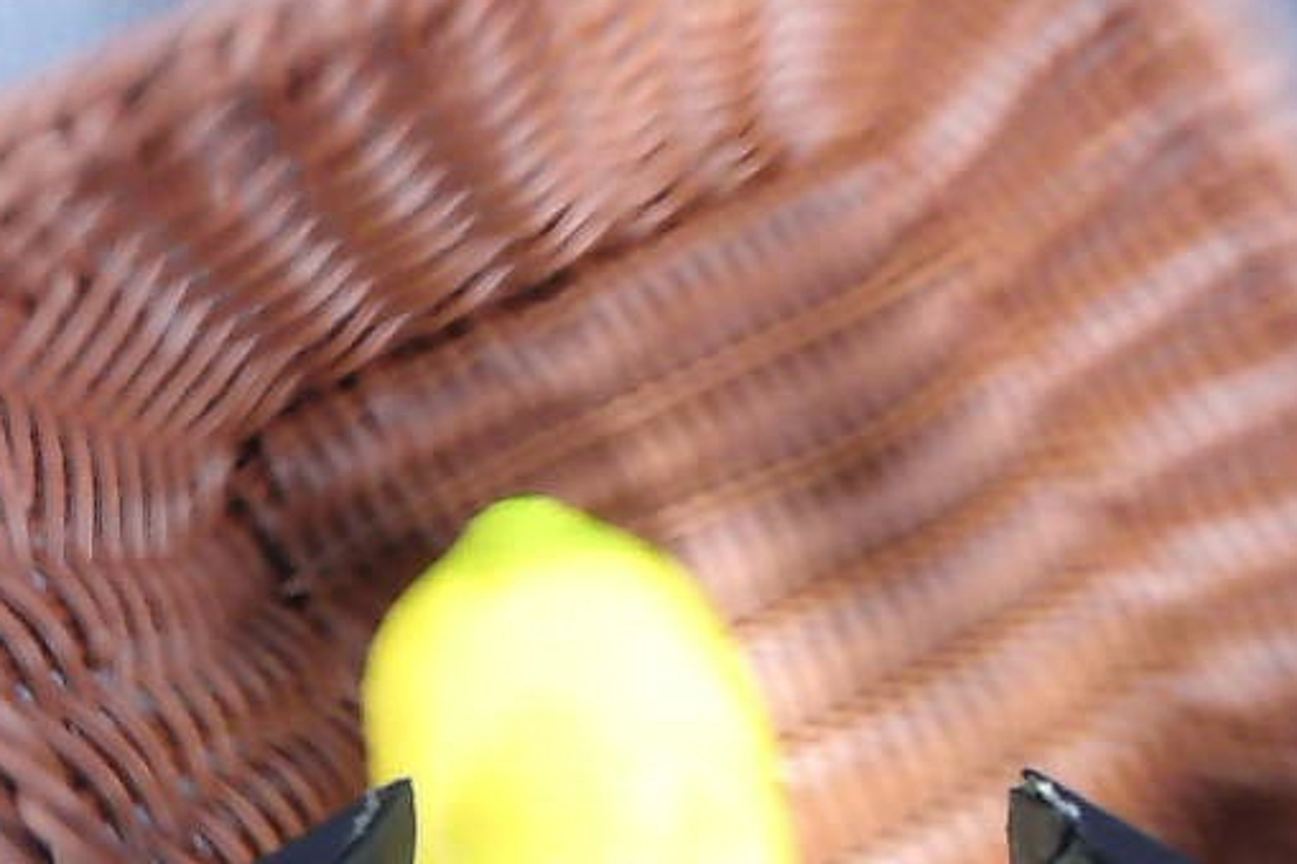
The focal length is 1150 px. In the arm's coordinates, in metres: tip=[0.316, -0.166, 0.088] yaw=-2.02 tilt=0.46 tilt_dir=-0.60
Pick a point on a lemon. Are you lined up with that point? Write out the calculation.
Lemon: pixel (559, 691)
Where the gripper would land: (707, 800)
Gap right in the picture ≈ -0.019 m
Gap up in the picture ≈ 0.014 m
Picture right, in the arm's axes = (cos(yaw), sin(yaw)) = (cos(-2.02), sin(-2.02)) = (-0.434, -0.901)
Picture up, in the arm's axes = (-sin(yaw), cos(yaw)) = (0.901, -0.434)
Move = gap right × picture right + gap up × picture up = -0.019 × (-0.434, -0.901) + 0.014 × (0.901, -0.434) = (0.021, 0.011) m
Target = tip + move = (0.316, -0.166) + (0.021, 0.011) = (0.337, -0.155) m
Distance to move = √(0.021² + 0.011²) = 0.024 m
Lined up (within 0.02 m)? 0.024 ≥ 0.02, so no
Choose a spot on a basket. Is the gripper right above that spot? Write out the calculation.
Basket: pixel (967, 304)
Where the gripper would land: (707, 800)
Gap right in the picture ≈ 0.053 m
Gap up in the picture ≈ 0.086 m
Picture right, in the arm's axes = (cos(yaw), sin(yaw)) = (cos(-2.02), sin(-2.02)) = (-0.434, -0.901)
Picture up, in the arm's axes = (-sin(yaw), cos(yaw)) = (0.901, -0.434)
Move = gap right × picture right + gap up × picture up = 0.053 × (-0.434, -0.901) + 0.086 × (0.901, -0.434) = (0.054, -0.085) m
Target = tip + move = (0.316, -0.166) + (0.054, -0.085) = (0.370, -0.251) m
Distance to move = √(0.054² + (-0.085)²) = 0.101 m
Lined up (within 0.02 m)? 0.101 ≥ 0.02, so no
